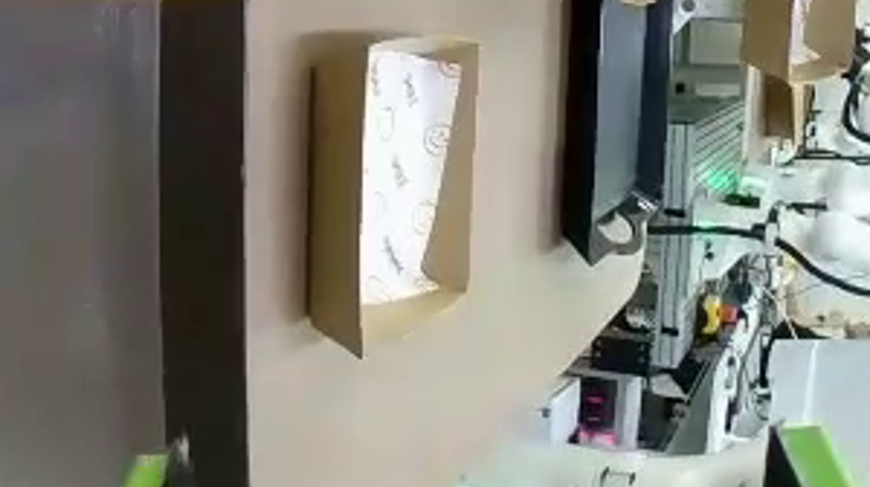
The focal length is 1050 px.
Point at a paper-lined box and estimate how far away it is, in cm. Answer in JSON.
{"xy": [398, 97], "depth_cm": 55.3}
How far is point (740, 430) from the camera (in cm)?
255.7
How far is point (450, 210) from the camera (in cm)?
58.9
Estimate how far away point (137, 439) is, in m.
0.359
